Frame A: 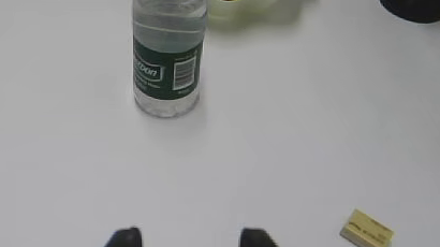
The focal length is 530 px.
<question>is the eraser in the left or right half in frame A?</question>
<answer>right</answer>
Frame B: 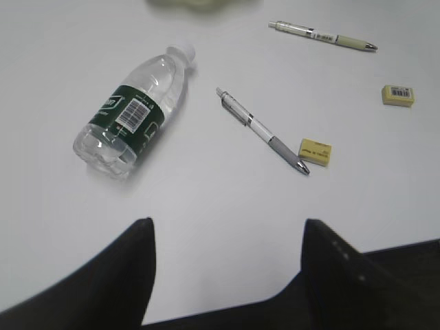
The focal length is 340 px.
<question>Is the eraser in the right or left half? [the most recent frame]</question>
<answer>right</answer>
